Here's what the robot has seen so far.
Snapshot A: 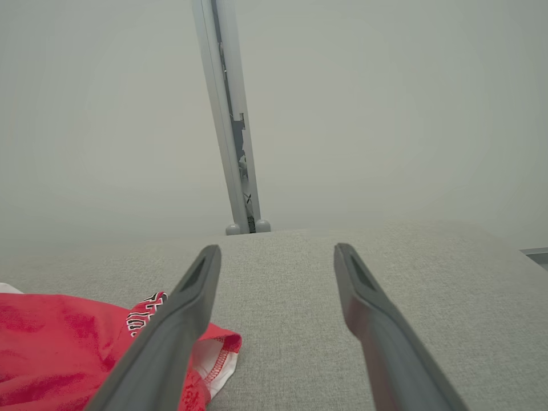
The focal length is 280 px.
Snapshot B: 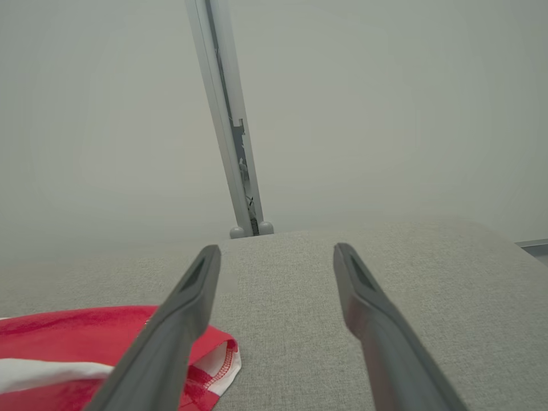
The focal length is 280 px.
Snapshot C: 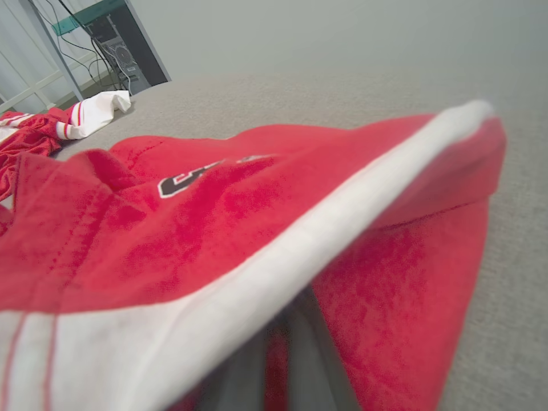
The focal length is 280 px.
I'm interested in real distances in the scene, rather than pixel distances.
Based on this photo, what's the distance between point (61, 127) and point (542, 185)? 460 mm
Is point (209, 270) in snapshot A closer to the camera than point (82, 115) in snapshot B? yes
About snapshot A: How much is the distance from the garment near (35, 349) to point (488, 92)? 836 mm
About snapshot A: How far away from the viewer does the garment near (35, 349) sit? 202 mm
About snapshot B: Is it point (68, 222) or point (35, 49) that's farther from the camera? point (68, 222)
